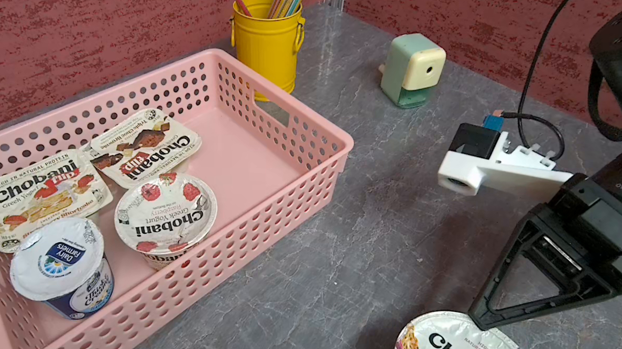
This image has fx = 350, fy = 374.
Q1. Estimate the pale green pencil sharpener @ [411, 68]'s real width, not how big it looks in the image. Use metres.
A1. 0.08 m

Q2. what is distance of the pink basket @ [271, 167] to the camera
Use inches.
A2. 18 in

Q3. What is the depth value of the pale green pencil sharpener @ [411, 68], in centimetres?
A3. 49 cm

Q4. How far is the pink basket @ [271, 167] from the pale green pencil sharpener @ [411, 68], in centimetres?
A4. 24 cm

